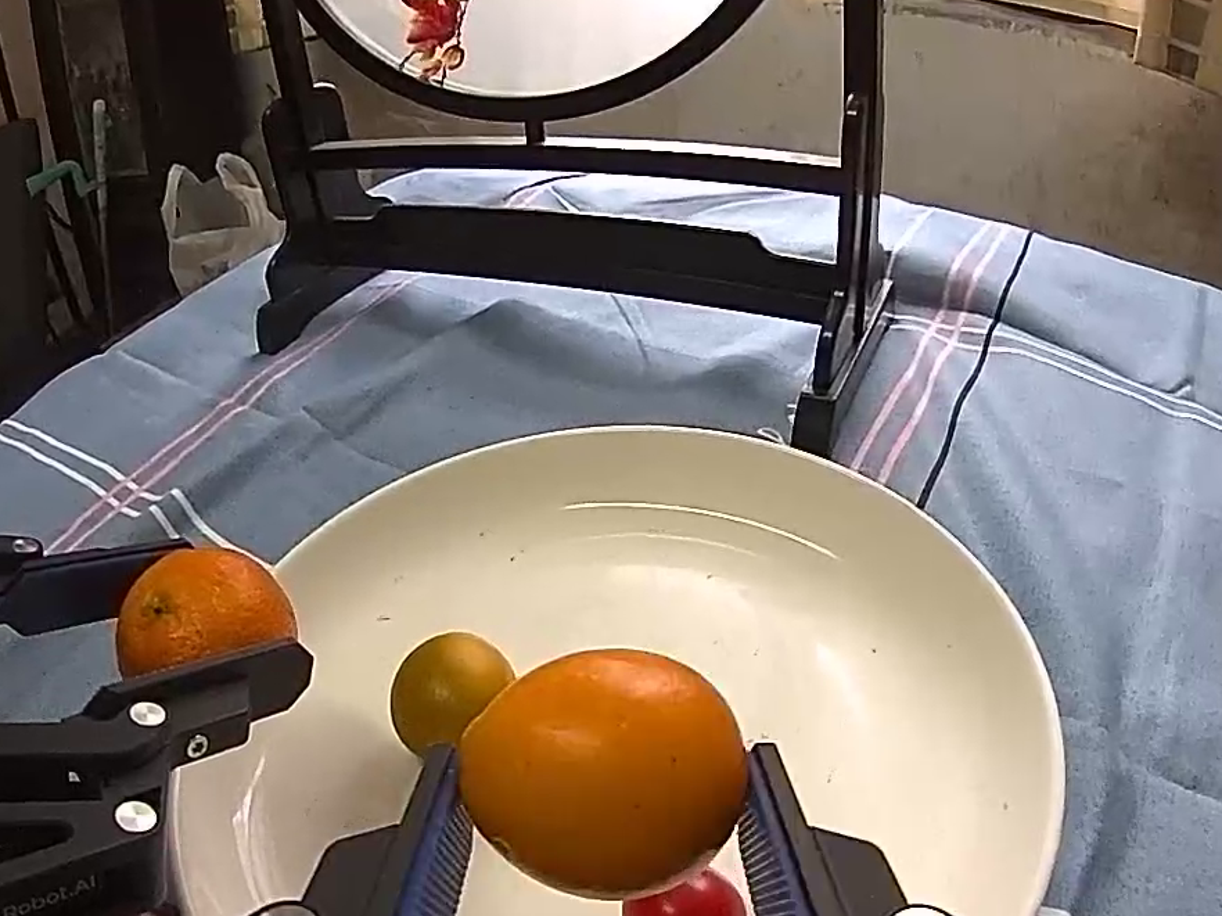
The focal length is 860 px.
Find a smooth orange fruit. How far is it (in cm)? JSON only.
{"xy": [604, 769], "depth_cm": 10.3}
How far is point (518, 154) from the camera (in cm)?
41.3
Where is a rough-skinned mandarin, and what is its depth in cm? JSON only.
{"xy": [202, 604], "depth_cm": 17.4}
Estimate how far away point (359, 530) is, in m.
0.300
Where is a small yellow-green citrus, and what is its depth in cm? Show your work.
Position in the image: (448, 689)
Opposite edges: (399, 737), (484, 638)
Size in pixels = √((484 − 399)² + (737 − 638)²) = 130 px
Actual size ≈ 3.8 cm
Depth = focal length × actual size / size in pixels = 860 × 3.8 / 130 = 25.1 cm
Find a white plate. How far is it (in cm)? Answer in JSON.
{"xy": [823, 563], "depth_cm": 29.1}
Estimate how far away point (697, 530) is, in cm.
31.1
